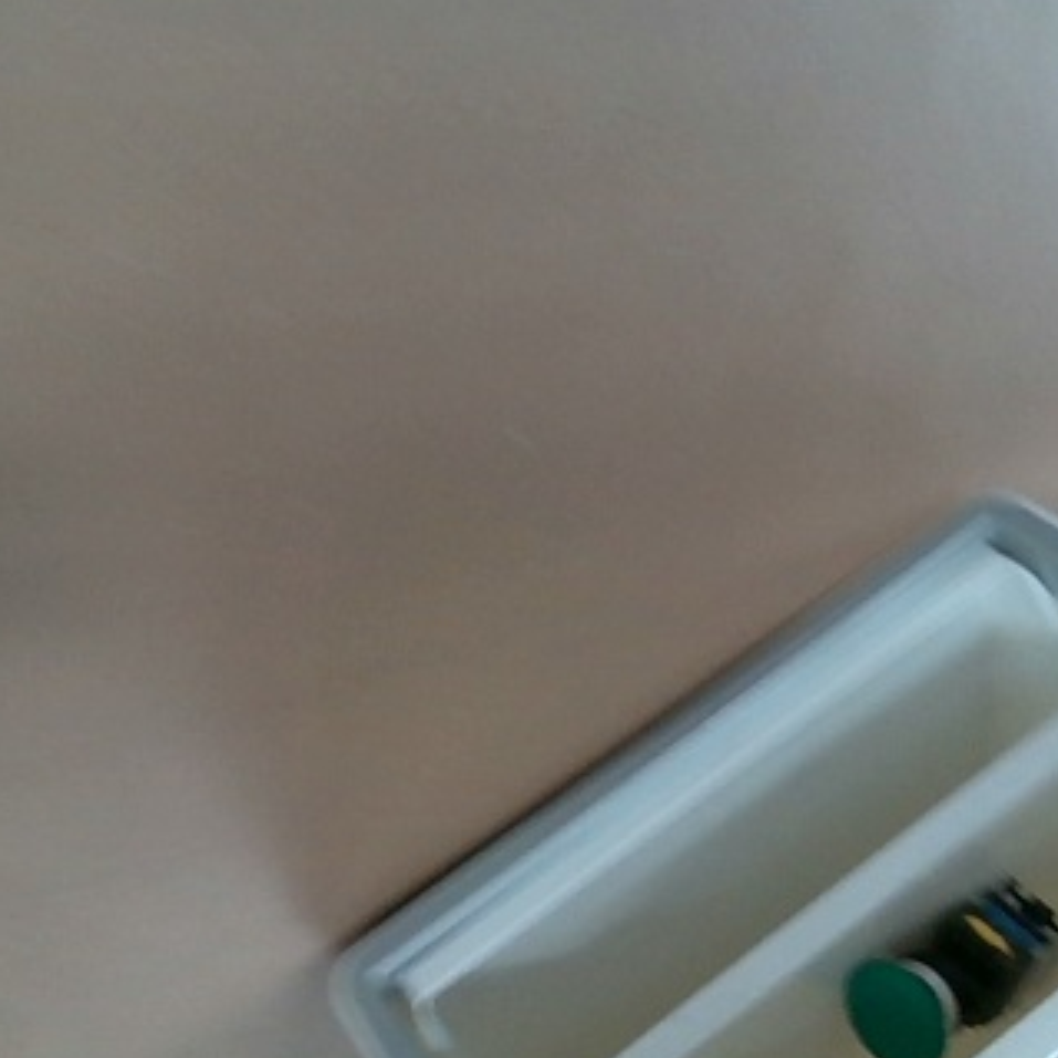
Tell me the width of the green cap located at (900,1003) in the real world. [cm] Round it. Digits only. 3
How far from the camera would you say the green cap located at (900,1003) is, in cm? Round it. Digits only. 42
